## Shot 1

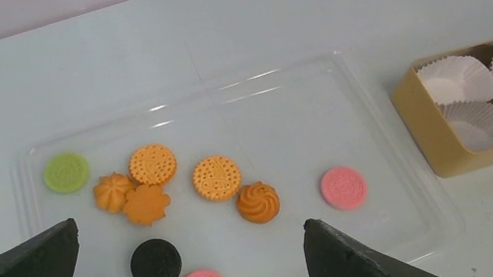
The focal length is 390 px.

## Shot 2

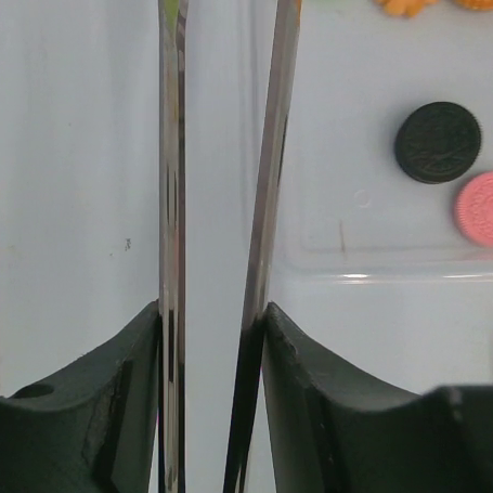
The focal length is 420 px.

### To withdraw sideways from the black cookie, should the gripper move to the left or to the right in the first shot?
Right.

